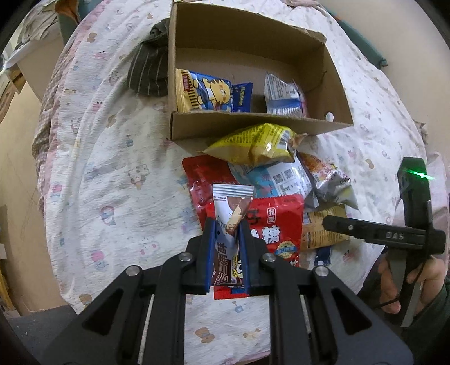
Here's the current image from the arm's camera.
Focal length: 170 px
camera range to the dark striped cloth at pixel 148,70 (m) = 0.203
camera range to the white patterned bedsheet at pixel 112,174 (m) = 0.183
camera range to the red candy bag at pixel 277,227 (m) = 0.178
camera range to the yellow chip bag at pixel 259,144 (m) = 0.164
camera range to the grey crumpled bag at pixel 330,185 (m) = 0.209
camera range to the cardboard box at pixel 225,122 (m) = 0.176
